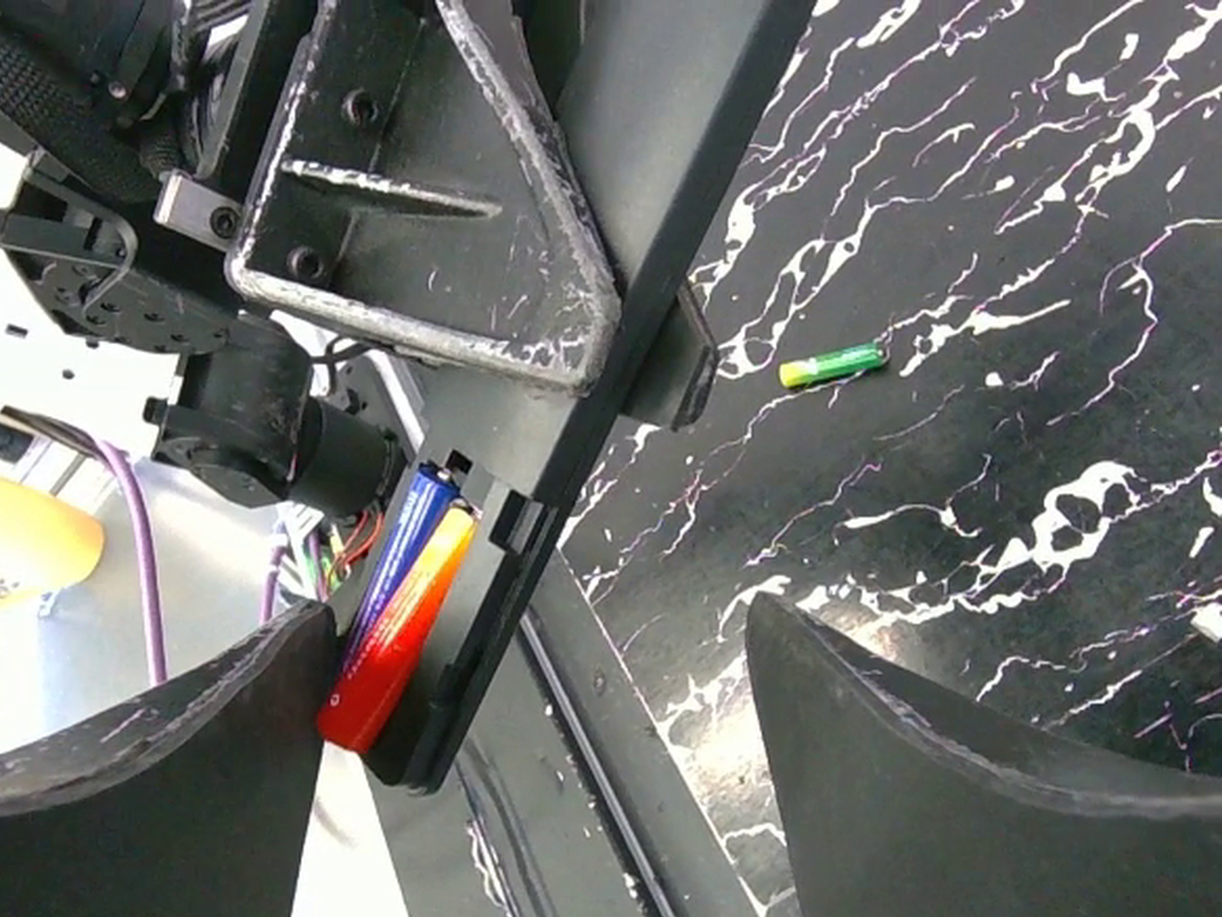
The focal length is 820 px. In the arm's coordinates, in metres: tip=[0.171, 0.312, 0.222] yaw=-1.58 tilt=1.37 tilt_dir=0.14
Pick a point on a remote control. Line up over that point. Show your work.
Remote control: at (685, 179)
Spot straight below the gripper: (550, 618)
Offset right in the picture ≈ 0.052 m
Offset up in the picture ≈ 0.041 m
Picture right, in the arm's axes = (cos(yaw), sin(yaw)) = (cos(-1.58), sin(-1.58)) = (-0.009, -1.000)
Picture up, in the arm's axes = (-sin(yaw), cos(yaw)) = (1.000, -0.009)
Move = offset right * picture right + offset up * picture up = 0.052 * (-0.009, -1.000) + 0.041 * (1.000, -0.009) = (0.041, -0.052) m
New position = tip + move = (0.171, 0.312) + (0.041, -0.052) = (0.212, 0.260) m
Length of the move = sqrt(0.041^2 + (-0.052)^2) = 0.066 m
Lined up before the move (within 0.02 m)? 0.066 >= 0.02, so no
